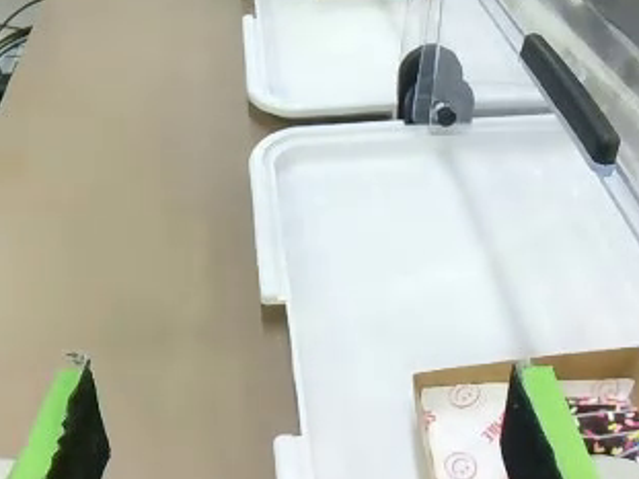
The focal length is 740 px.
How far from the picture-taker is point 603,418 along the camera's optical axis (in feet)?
1.231

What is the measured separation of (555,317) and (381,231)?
13.9cm

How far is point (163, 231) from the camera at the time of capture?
0.542m

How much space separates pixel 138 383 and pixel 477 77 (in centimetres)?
42.3

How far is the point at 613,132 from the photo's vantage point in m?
0.287

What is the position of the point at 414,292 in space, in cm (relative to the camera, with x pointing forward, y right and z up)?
(49.2, 6.3, -3.6)

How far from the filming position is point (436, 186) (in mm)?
569

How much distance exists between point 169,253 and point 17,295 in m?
0.113

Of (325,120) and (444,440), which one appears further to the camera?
(325,120)

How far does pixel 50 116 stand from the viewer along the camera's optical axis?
0.652 metres

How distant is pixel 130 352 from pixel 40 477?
0.373 meters

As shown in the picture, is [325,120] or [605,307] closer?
[605,307]

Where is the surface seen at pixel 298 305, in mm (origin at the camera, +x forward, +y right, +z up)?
(481, -13, -43)

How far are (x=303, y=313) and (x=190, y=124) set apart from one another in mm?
245

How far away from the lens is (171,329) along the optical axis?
1.557 feet

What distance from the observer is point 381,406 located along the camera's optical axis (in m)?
0.428

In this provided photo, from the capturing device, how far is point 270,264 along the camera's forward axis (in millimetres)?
484

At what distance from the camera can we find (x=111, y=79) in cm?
70.1

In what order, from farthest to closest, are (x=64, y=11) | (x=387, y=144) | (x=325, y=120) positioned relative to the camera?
(x=64, y=11)
(x=325, y=120)
(x=387, y=144)

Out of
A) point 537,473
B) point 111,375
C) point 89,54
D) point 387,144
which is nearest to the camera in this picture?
point 537,473

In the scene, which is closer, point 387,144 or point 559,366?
point 559,366

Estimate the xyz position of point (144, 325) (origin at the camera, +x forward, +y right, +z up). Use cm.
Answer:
(47.6, -11.3, -5.8)

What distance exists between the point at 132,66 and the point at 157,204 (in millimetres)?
221
